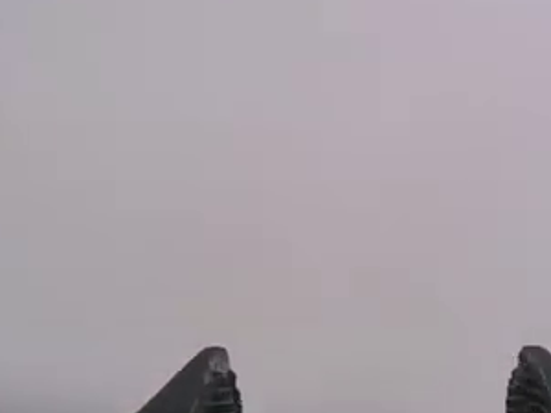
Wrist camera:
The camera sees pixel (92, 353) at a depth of 644 millimeters.
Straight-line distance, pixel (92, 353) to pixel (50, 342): 37 millimeters.
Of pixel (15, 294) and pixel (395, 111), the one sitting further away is pixel (15, 294).
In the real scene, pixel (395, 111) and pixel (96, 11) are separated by 240 millimeters, point to point.
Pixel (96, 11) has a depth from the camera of 552 millimeters.
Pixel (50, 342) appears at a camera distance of 647 millimeters.
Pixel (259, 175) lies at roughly 571 millimeters from the camera.
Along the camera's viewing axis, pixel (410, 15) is 516 millimeters out.
